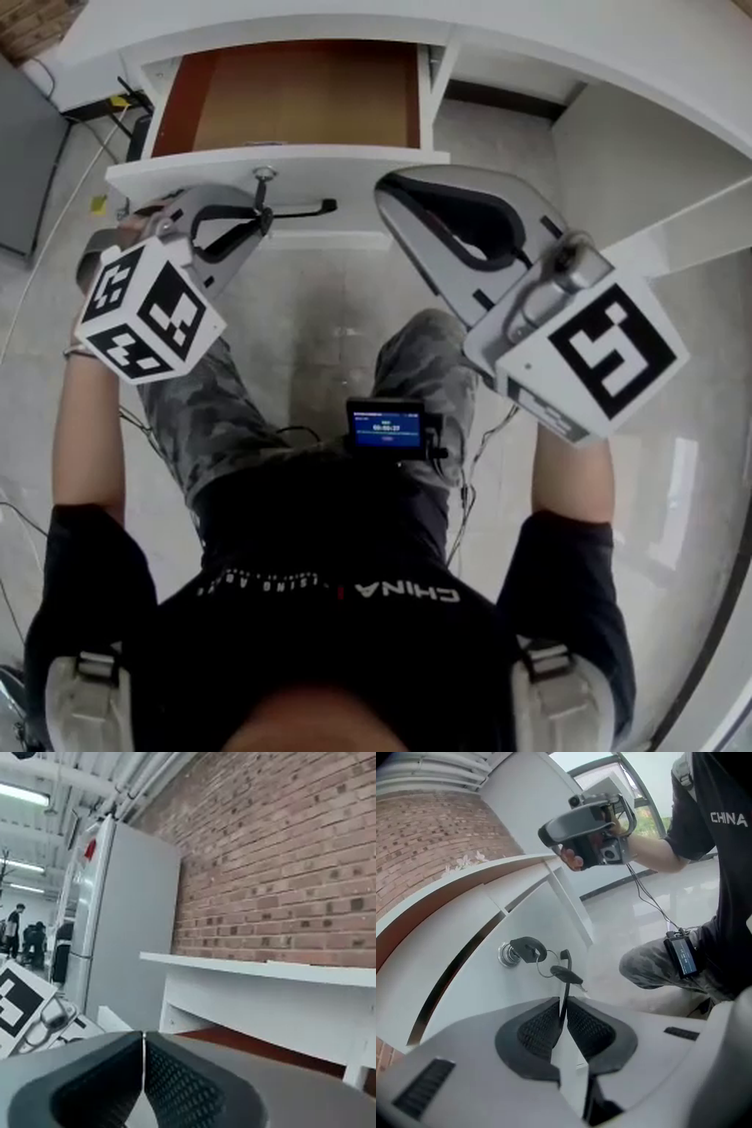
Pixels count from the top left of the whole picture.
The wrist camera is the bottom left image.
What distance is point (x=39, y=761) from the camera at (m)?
approx. 1.705 m

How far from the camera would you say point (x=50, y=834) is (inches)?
approx. 140.3 in

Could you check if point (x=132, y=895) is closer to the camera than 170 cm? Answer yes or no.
yes

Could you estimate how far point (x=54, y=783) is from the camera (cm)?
approx. 220.0 cm

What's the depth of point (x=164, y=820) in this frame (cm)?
approx. 193.6 cm

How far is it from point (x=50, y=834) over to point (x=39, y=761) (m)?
approx. 2.157 m

